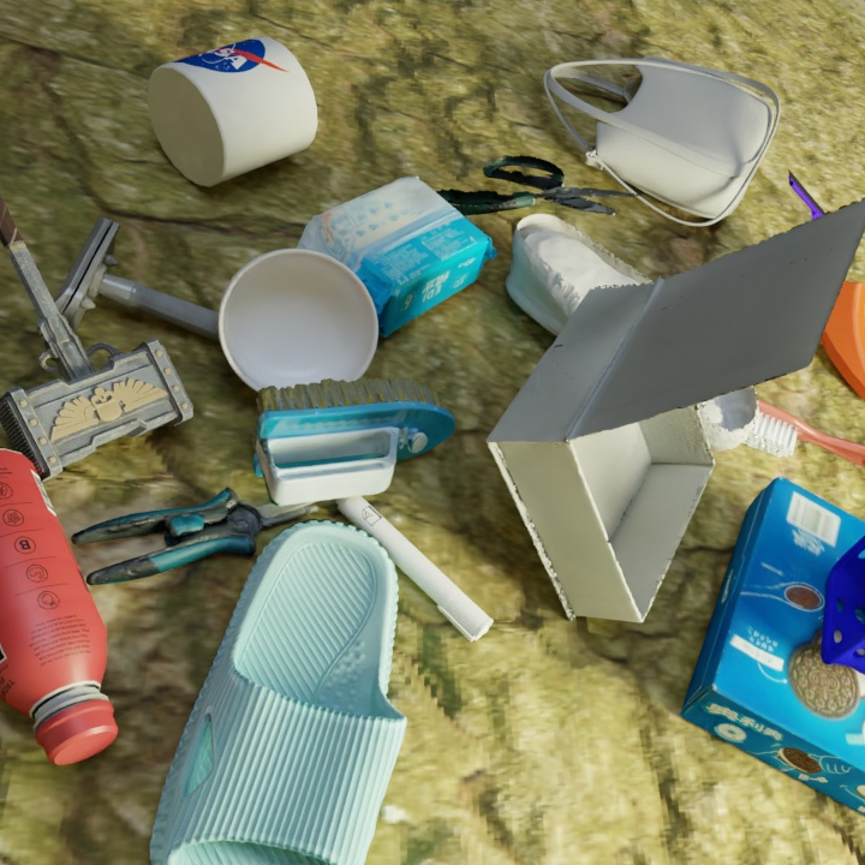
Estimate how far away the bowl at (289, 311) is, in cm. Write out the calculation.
Edges: (218, 319), (378, 319)
Physical span across the line of sight ≈ 10.9 cm
Span in the image = 378 - 218 = 160 px
Focal length ≈ 1100 px
Depth = focal length · physical span / span in the image = 1100 · 10.9 / 160 = 74.9 cm
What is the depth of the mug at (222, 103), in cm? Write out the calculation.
Edges: (157, 138), (308, 78)
Physical span across the line of sight ≈ 12.7 cm
Span in the image = √((308 - 157)² + (138 - 78)²) = 162 px
Depth = focal length · physical span / span in the image = 1100 · 12.7 / 162 = 86.2 cm
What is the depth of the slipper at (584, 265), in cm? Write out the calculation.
Edges: (512, 241), (754, 414)
Physical span across the line of sight ≈ 23.3 cm
Span in the image = √((754 - 512)² + (414 - 241)²) = 297 px
Depth = focal length · physical span / span in the image = 1100 · 23.3 / 297 = 86.3 cm
